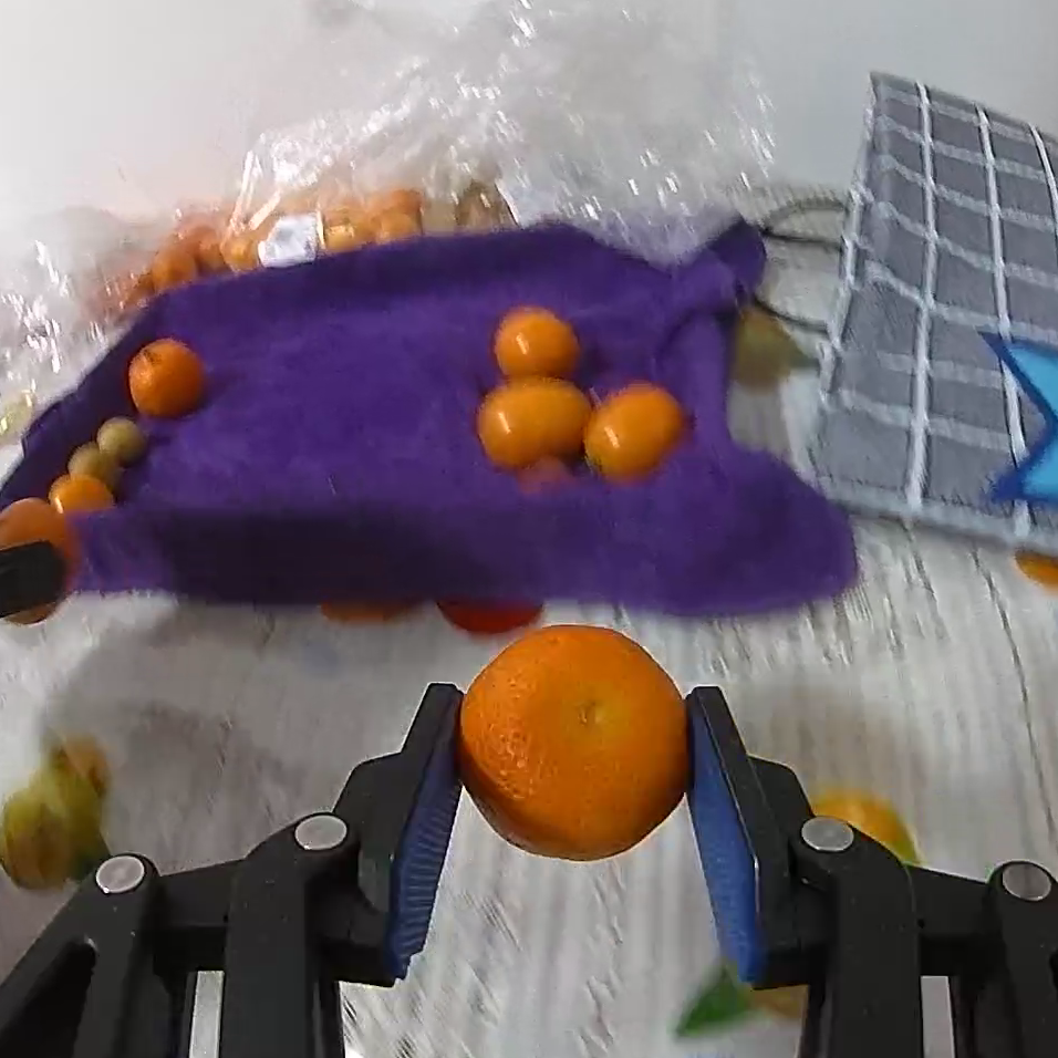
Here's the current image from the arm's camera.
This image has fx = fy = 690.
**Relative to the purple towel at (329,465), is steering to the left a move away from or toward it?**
Toward

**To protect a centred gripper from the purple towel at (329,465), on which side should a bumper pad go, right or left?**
Left

